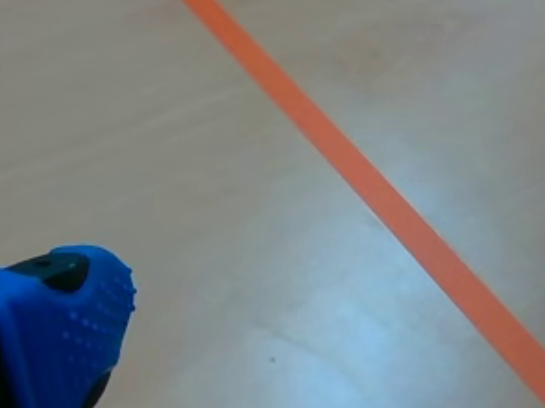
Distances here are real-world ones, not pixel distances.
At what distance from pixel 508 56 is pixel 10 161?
304mm

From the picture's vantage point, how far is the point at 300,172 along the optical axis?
1.319 feet

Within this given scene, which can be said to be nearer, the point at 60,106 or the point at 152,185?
the point at 152,185

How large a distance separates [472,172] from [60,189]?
22.3 cm

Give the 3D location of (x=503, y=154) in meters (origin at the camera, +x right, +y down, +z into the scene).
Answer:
(0.130, -0.028, 0.401)

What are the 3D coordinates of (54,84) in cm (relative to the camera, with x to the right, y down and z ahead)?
(-13.0, -7.2, 46.3)

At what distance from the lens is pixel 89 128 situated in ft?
1.429

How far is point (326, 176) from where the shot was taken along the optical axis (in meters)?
0.399

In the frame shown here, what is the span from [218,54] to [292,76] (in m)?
0.051

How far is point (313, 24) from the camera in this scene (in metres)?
0.485

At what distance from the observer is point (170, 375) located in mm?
329

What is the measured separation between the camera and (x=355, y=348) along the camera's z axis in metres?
0.330

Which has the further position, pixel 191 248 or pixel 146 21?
pixel 146 21

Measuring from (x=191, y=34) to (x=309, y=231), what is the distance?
0.181 metres

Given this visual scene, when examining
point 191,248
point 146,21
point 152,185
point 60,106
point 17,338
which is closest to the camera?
point 17,338

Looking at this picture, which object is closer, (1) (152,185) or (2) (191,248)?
(2) (191,248)

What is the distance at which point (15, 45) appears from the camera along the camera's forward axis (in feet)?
1.605

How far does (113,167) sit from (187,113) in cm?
5.5

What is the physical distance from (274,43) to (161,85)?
78 mm

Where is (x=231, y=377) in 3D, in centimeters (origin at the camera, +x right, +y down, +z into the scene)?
(-1.8, 7.8, 32.6)

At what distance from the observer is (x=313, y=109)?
434 millimetres

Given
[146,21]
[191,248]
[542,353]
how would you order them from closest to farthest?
1. [542,353]
2. [191,248]
3. [146,21]

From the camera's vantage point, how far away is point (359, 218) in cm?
37.8
